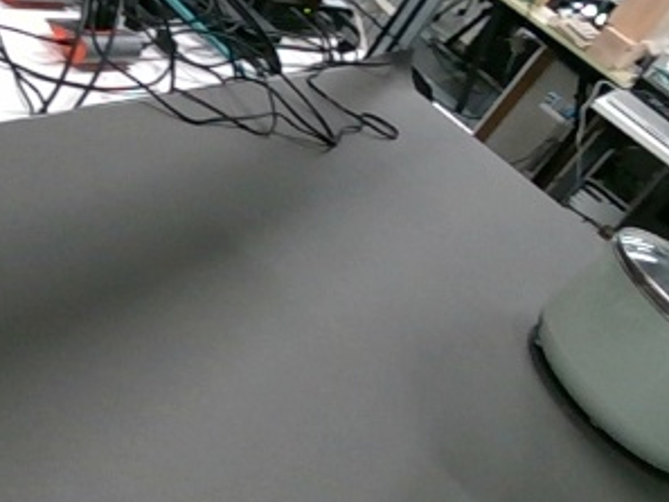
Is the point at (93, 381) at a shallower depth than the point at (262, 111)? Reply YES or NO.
YES.

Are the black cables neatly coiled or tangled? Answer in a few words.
Tangled and loose

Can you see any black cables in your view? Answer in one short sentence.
Yes, there are black cables at the far end of the grey surface.

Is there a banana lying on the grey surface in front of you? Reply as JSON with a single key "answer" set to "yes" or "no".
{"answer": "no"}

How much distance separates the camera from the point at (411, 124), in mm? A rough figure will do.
1291 mm.

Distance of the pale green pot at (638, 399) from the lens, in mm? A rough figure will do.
835 mm.

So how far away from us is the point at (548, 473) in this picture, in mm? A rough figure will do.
765 mm.

